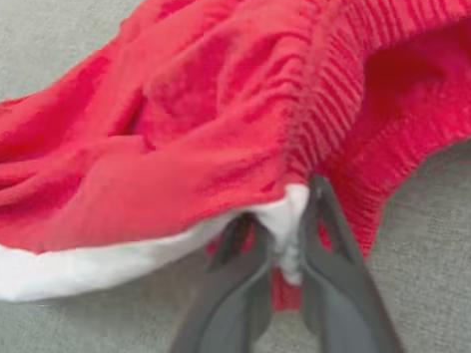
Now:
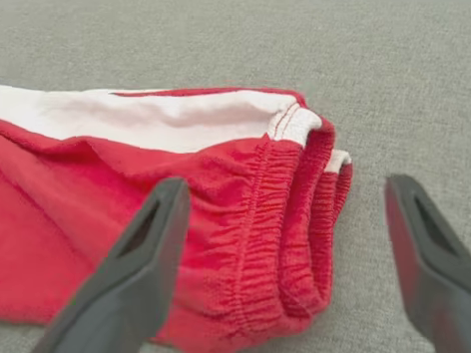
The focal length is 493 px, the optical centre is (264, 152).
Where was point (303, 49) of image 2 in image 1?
out of view
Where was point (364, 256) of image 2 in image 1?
out of view
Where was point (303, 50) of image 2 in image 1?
out of view
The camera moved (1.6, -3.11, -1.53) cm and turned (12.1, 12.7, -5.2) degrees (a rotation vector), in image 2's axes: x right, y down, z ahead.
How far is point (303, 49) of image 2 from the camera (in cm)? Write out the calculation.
Match in image 1: out of view, so can't triangulate
Depth by eye ≈ 35.4 cm
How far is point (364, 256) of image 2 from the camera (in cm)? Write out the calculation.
Match in image 1: out of view, so can't triangulate
Depth by eye ≈ 22.4 cm
